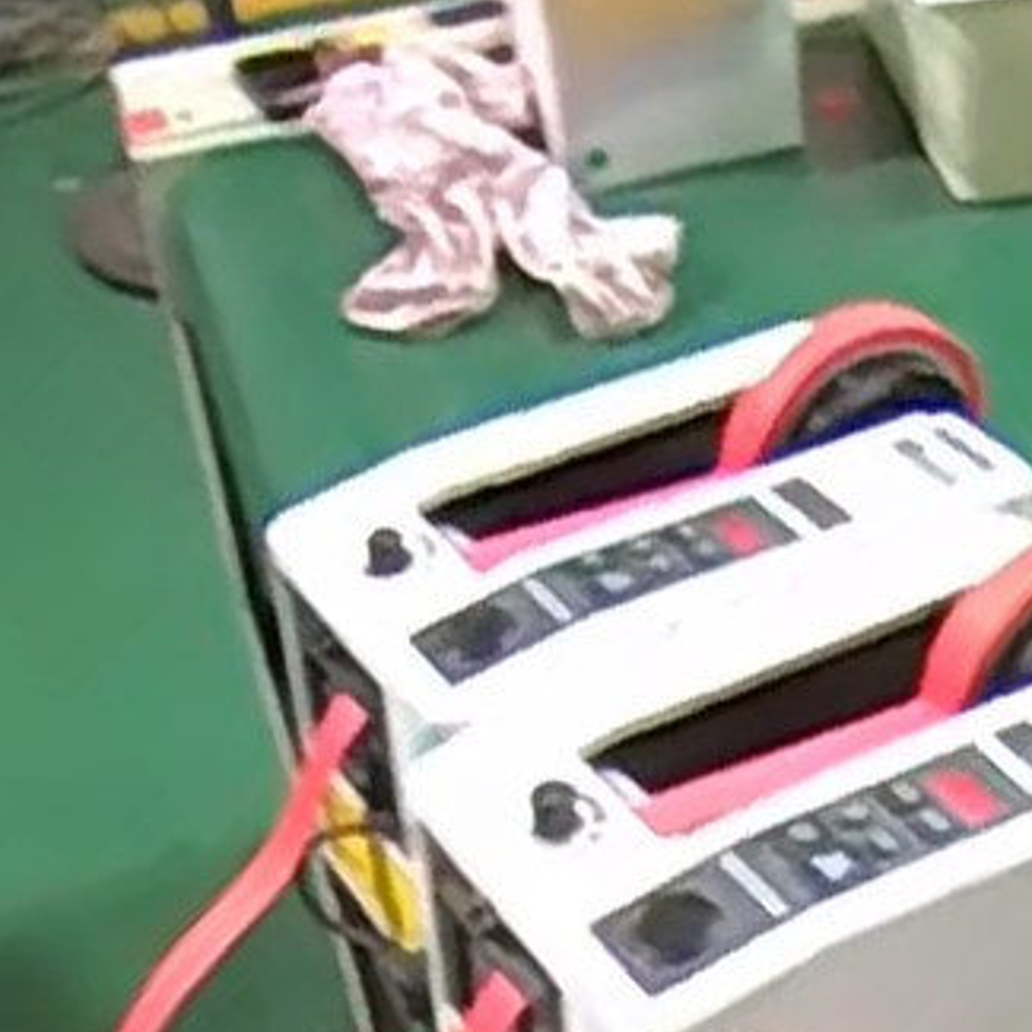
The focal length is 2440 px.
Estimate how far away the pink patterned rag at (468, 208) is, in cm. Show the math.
Endpoints: (341, 298), (673, 298)
Physical size ≈ 16.5 cm
Size in pixels = 673 − 341 = 332 px
Depth = focal length × physical size / size in pixels = 2440 × 16.5 / 332 = 121.3 cm
